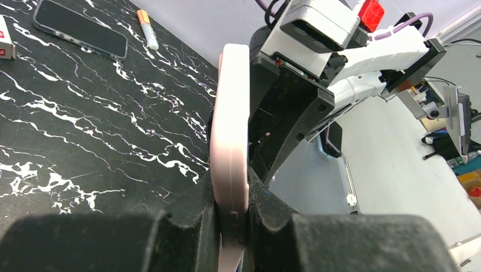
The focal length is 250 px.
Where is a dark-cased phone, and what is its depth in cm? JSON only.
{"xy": [57, 20], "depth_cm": 42.9}
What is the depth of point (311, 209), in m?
0.67
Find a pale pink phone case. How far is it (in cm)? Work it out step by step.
Location: (231, 110)
Edge pixels: (210, 157), (247, 158)
Apparent size = √((247 - 210)² + (158 - 157)²) = 37 px
Actual size ≈ 1.2 cm
Distance = focal length · actual size / apparent size = 250 · 1.2 / 37 = 8.1 cm
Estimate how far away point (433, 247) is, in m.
0.03
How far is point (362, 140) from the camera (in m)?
2.63
